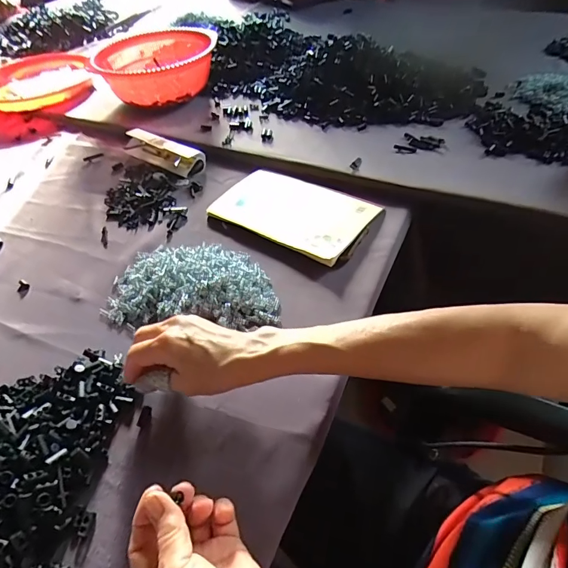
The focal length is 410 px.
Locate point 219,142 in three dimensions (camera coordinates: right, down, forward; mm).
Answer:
(-111, -245, 707)

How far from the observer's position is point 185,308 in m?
0.457

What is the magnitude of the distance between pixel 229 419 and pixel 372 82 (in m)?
0.665

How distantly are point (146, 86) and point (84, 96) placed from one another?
226mm

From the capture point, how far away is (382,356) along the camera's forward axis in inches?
13.35

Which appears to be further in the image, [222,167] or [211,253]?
[222,167]

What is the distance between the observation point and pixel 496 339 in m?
0.314

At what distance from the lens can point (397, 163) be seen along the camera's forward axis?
623mm

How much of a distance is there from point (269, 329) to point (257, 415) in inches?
3.20

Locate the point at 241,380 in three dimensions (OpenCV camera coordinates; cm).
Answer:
(-3.7, 8.3, 34.9)

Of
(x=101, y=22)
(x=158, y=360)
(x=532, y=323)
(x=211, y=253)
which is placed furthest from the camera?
(x=101, y=22)

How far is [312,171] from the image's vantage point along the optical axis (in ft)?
2.077

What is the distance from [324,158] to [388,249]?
206mm

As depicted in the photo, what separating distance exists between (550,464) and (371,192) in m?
0.414

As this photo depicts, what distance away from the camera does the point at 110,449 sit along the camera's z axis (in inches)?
14.43

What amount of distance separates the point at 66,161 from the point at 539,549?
82.9cm

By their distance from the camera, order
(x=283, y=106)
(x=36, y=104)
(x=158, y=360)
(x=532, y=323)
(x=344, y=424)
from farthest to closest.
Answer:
(x=36, y=104) → (x=283, y=106) → (x=344, y=424) → (x=158, y=360) → (x=532, y=323)

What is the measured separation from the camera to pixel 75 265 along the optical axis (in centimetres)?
53.9

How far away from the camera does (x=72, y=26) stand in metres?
1.154

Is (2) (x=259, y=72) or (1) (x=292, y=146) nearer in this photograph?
(1) (x=292, y=146)

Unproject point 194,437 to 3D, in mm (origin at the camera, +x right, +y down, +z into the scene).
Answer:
(-82, 140, 371)

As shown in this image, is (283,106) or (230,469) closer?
(230,469)

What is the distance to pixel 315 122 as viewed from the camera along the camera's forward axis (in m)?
0.729
